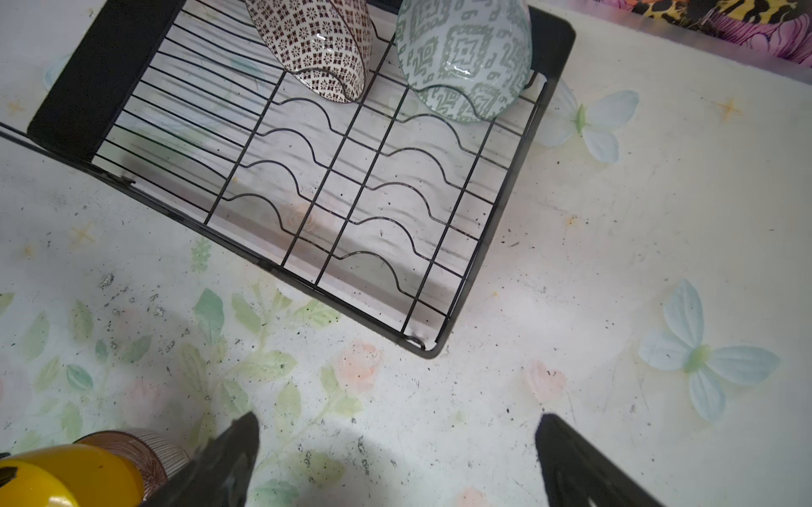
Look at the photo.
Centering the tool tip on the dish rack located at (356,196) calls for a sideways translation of 3.8 centimeters left.
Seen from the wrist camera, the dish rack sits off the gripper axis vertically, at 1.9 centimeters up.
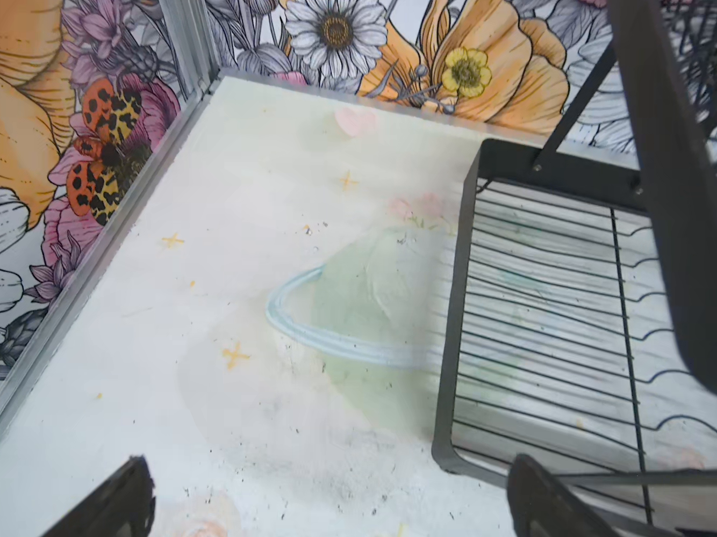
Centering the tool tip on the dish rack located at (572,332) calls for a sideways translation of 22.5 centimeters right.
